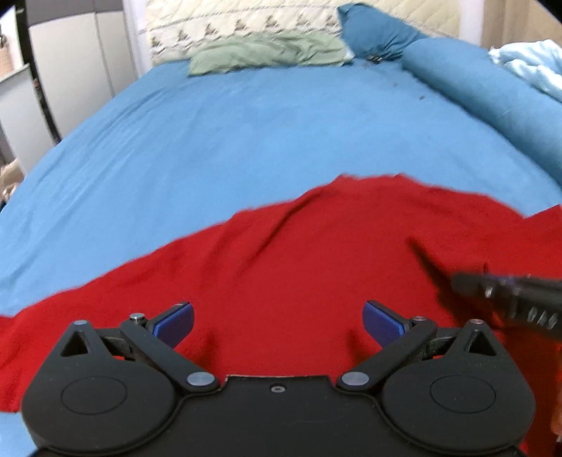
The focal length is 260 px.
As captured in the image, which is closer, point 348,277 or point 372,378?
point 372,378

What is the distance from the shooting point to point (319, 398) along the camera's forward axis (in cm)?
5.5

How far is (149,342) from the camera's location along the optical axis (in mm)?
77

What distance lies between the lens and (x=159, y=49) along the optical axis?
37.83 inches

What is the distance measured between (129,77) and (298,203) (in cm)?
144.4

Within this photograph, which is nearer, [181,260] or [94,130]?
[181,260]

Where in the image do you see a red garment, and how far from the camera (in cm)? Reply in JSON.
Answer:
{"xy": [316, 253], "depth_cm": 25.6}

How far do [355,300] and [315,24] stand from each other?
4.387 ft

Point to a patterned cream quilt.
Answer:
[239,21]

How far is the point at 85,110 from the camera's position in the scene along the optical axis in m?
0.75

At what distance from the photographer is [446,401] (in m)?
0.05

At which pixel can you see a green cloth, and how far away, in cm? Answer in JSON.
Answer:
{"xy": [270, 52], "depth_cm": 76.8}

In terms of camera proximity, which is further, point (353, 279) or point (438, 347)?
point (353, 279)

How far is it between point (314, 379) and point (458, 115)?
761 millimetres

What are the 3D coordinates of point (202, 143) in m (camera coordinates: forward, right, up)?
(0.422, -0.132, 0.179)

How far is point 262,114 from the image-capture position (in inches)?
19.34

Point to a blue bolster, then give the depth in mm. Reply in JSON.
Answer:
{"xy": [474, 91], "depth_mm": 461}

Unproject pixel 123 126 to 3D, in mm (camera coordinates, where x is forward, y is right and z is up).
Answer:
(523, -390, 299)

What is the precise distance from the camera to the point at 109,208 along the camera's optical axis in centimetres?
32.5

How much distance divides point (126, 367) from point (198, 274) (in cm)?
18.7

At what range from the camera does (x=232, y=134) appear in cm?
43.9

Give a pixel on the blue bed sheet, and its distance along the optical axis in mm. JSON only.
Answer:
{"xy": [210, 140], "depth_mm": 428}
